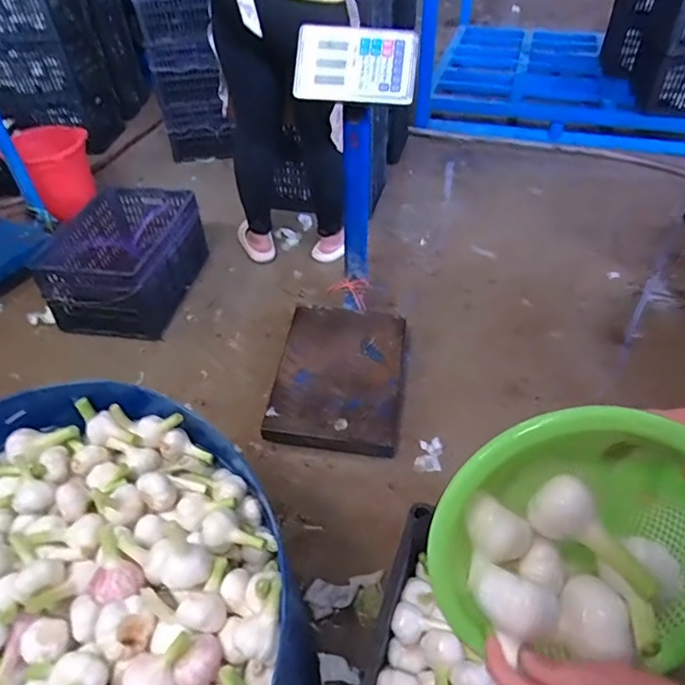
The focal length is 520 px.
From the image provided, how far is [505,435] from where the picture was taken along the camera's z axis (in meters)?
0.36

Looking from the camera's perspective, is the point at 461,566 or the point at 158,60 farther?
the point at 158,60

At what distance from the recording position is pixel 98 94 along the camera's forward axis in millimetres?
2339

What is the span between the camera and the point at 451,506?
390 millimetres

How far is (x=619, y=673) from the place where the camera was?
1.116ft

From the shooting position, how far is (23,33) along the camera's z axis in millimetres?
1990

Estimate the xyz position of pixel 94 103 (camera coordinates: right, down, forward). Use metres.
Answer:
(-1.101, -1.061, 2.325)

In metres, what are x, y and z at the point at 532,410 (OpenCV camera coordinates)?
(0.453, 0.162, 1.249)

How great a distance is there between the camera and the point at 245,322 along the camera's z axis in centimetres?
152.1

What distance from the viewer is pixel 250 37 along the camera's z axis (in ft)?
4.07

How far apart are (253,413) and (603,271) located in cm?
112.5

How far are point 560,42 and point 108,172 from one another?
200.2 centimetres

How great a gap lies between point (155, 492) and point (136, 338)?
33.96 inches

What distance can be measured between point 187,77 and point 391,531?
1.81m

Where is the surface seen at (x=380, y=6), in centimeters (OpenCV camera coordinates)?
(10.1, -89.5, 139.6)

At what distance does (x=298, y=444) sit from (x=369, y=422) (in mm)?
168

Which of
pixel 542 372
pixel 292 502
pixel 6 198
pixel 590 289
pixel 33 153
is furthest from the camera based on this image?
pixel 6 198

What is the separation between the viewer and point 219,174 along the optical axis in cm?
206.0

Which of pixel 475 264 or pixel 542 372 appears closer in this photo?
pixel 542 372

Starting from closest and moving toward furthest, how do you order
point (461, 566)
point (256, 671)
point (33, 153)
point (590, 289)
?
point (461, 566), point (256, 671), point (590, 289), point (33, 153)

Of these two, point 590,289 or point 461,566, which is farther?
point 590,289

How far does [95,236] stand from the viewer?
158.1cm

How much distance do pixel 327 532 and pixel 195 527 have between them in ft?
1.53
